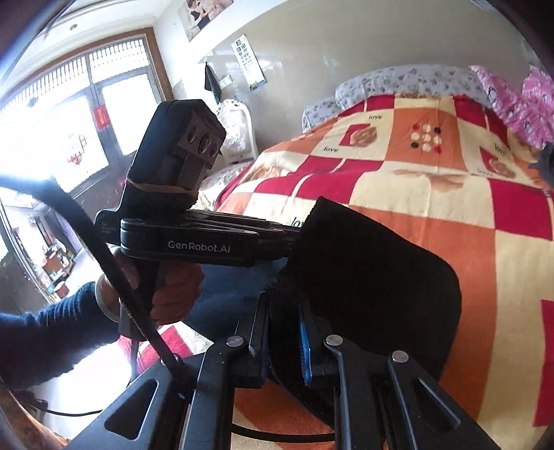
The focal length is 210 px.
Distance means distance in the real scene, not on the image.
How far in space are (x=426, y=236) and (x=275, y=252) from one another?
24.6 centimetres

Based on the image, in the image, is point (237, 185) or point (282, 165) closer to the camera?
point (282, 165)

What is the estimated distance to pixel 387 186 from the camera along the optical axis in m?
0.316

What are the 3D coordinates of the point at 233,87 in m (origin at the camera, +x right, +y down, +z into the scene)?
(-0.399, -1.385, 1.464)

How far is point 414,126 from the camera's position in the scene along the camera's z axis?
540 millimetres

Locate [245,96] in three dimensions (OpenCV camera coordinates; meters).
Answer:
(-0.278, -1.257, 1.462)

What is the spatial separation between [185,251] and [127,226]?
0.036 m

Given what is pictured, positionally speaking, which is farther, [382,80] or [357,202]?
[382,80]

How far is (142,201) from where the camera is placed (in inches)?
4.16

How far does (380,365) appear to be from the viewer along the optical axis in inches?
2.47

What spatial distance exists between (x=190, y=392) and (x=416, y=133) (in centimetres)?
80.0

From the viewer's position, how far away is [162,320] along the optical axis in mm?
154

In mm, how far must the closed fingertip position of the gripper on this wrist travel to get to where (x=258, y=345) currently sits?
50

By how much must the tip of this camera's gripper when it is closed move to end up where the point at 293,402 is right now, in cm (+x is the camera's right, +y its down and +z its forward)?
(1.1, 10.0, 2.1)

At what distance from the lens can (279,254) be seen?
119mm

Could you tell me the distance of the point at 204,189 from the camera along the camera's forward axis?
1.411m

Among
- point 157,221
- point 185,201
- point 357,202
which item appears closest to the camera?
point 157,221

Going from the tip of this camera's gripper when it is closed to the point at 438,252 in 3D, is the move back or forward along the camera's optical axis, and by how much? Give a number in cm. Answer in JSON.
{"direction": "forward", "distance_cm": 9.5}

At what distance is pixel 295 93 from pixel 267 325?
1594 millimetres

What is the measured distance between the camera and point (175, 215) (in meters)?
0.122

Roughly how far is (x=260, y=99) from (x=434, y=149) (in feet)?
4.696

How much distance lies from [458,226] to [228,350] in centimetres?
31.7

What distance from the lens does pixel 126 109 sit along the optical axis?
157.0 cm

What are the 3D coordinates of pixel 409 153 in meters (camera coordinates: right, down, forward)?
(0.389, -0.277, 0.507)

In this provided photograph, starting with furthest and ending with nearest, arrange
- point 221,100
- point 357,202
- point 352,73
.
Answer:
point 221,100 → point 352,73 → point 357,202

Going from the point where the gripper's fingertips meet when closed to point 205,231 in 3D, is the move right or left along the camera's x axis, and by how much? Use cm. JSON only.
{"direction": "left", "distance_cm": 3.5}

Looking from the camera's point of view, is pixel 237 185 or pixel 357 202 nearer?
pixel 357 202
